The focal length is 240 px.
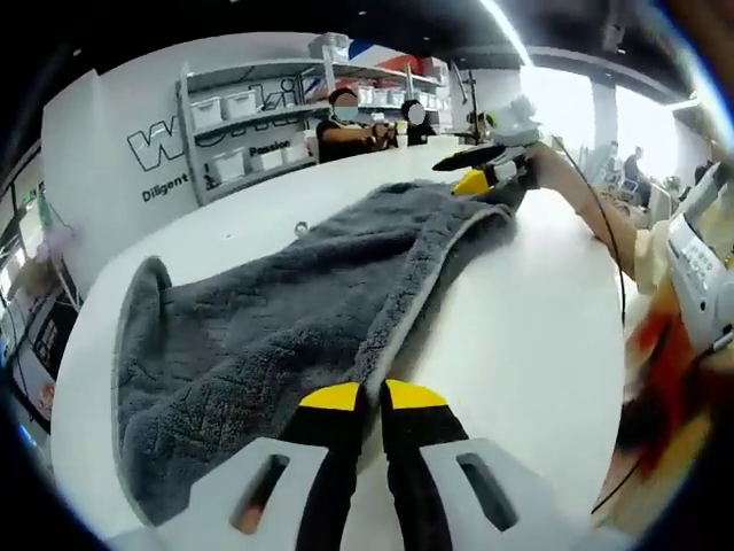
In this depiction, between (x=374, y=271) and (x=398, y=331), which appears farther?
(x=374, y=271)

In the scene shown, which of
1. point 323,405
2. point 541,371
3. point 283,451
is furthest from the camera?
point 541,371

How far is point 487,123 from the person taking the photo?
29.1 cm

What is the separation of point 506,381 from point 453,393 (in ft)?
0.124

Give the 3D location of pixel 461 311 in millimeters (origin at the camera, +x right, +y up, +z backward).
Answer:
(75, -30, -191)

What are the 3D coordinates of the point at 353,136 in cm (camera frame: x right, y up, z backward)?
(-11.1, 89.4, -137.5)

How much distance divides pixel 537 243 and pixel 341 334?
275 millimetres

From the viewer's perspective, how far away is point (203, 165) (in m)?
1.885

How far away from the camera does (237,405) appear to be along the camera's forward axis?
4.57 inches

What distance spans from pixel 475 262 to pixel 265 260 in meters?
0.228

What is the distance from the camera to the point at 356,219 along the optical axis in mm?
365

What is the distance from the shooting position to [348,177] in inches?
27.65

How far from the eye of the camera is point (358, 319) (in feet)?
0.597

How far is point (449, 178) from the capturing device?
1.933ft

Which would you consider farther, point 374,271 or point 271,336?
point 374,271

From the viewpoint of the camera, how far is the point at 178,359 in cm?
15.8

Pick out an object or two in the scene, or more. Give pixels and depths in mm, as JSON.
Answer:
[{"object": "white table", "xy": [551, 333], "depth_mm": 154}]

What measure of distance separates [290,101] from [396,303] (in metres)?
3.214
